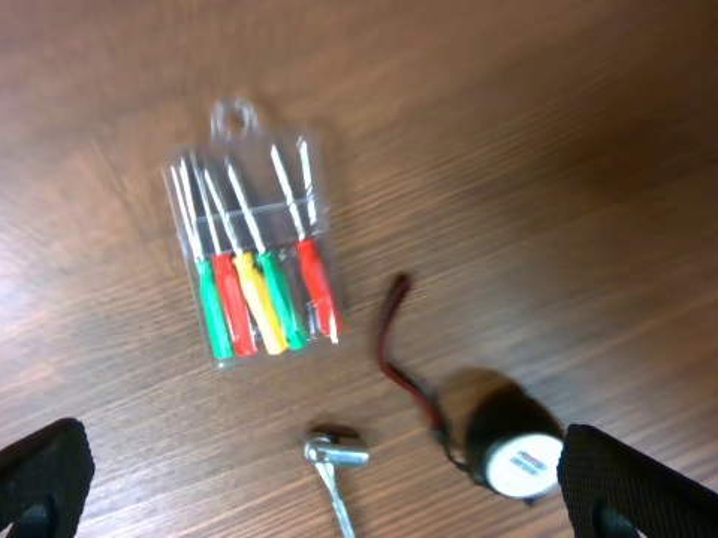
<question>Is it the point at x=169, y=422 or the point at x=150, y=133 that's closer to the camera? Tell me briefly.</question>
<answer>It's the point at x=150, y=133.</answer>
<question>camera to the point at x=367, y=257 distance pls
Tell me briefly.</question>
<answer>Roughly 26.1 cm from the viewpoint.</answer>
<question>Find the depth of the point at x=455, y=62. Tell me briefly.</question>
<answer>Roughly 24.2 cm.</answer>
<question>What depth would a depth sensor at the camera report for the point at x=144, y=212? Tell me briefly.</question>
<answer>Roughly 23.4 cm from the viewpoint.</answer>
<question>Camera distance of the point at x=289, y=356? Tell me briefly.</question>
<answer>Its depth is about 26.8 cm.</answer>
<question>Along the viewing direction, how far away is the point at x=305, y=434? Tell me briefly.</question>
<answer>Estimated at 28.4 cm.</answer>
